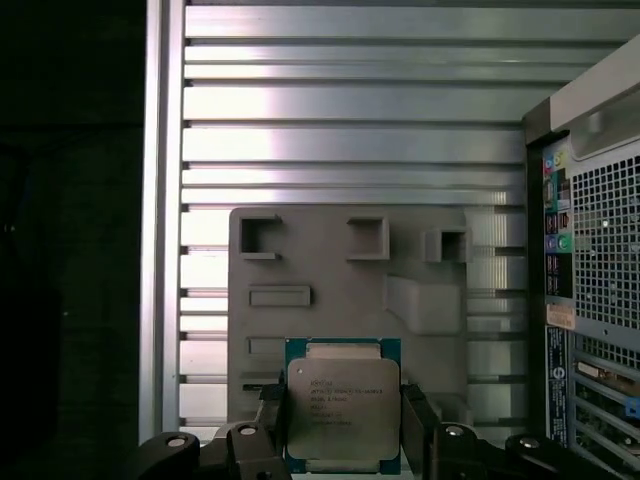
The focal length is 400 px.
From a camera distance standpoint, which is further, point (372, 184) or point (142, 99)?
point (142, 99)

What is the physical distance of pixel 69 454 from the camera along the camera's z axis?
117.4 centimetres

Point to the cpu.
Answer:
(342, 401)

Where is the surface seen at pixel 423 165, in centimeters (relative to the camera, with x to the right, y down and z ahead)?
(10.0, -7.4, 37.5)

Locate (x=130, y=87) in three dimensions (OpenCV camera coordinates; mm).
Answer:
(-582, -486, 1221)

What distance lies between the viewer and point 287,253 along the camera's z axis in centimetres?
36.5

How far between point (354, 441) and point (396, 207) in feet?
0.845

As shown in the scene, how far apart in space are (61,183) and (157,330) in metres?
1.090

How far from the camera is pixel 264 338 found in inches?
13.97

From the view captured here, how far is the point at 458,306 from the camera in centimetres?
22.4

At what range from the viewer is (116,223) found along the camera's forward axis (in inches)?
47.50

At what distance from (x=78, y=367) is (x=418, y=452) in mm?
1342

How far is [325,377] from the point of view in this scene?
0.493 feet

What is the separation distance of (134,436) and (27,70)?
3.858 ft

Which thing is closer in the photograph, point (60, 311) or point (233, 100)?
point (233, 100)

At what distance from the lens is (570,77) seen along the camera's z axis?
37.5 centimetres

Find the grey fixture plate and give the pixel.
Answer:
(330, 260)

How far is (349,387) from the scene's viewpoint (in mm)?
149

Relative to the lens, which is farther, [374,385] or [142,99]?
[142,99]
